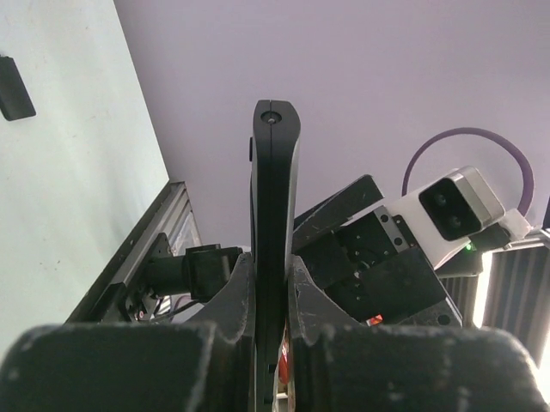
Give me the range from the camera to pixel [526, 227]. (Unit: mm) About 218 mm
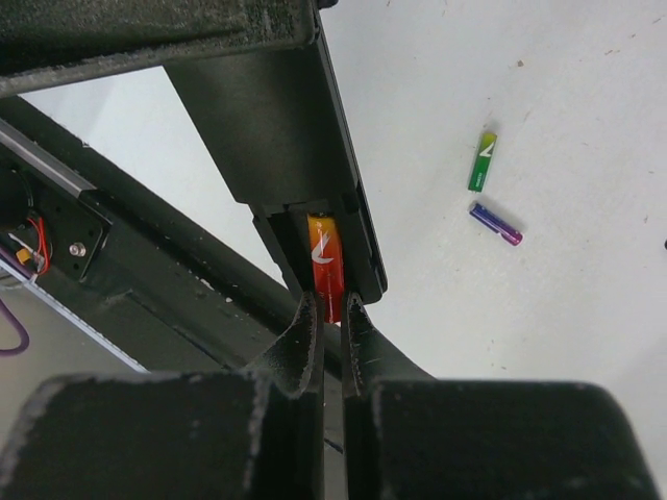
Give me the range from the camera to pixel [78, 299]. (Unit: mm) About 407 mm
